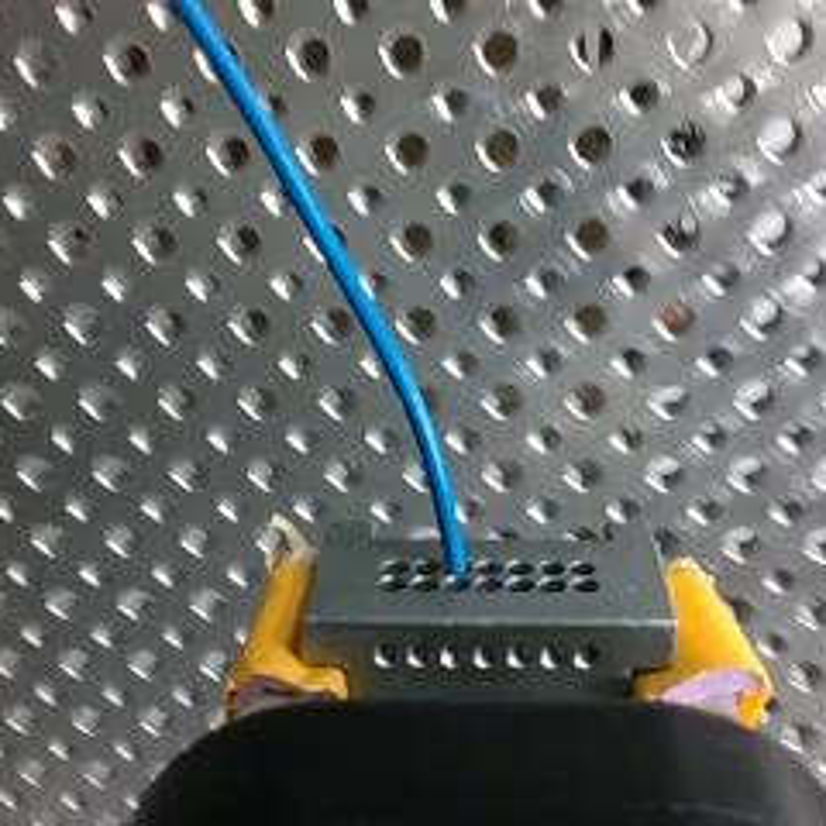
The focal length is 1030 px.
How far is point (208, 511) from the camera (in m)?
0.269
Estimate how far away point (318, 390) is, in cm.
25.3
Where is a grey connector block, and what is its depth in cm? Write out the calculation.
Location: (535, 628)
Edges: (308, 610), (672, 610)
Size in the image = 672 - 308 = 364 px
Actual size ≈ 4.5 cm
Distance from the camera = focal length * actual size / size in the image = 1030 * 4.5 / 364 = 12.7 cm
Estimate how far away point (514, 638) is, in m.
0.128
